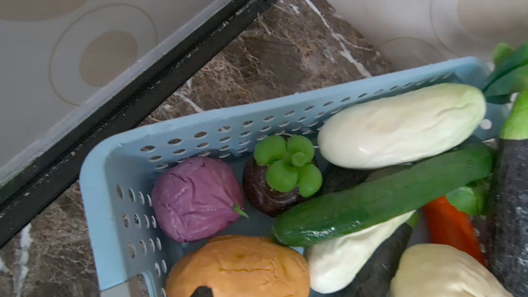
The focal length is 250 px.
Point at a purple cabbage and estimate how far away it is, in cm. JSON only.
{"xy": [197, 194], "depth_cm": 14.9}
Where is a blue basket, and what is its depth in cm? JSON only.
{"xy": [133, 250], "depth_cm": 12.8}
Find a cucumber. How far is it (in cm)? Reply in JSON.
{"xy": [337, 213], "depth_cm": 16.1}
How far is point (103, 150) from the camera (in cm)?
12.3
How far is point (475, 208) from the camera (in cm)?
21.2
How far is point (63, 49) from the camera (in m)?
0.187
